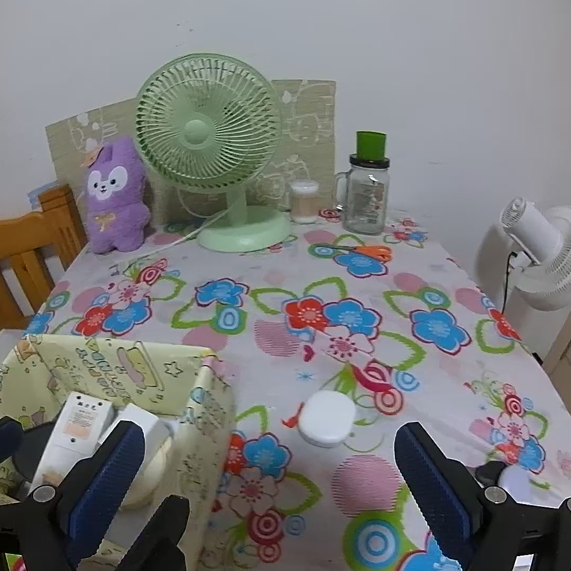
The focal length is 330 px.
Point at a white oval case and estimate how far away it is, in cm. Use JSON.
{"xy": [327, 417], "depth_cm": 27.0}
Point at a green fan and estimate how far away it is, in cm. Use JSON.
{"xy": [207, 130], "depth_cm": 35.8}
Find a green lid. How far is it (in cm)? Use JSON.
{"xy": [371, 146], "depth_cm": 45.8}
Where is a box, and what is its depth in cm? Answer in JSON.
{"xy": [144, 370], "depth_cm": 23.9}
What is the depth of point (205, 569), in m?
0.19
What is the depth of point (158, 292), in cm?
45.6
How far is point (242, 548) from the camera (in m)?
0.20
